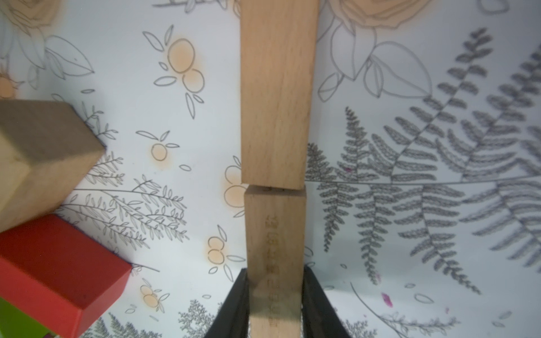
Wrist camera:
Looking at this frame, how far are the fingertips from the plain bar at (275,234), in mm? ~31 mm
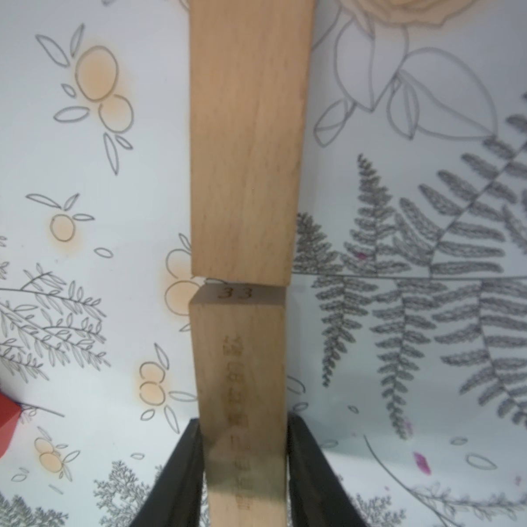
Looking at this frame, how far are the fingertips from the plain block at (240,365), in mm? ~31 mm
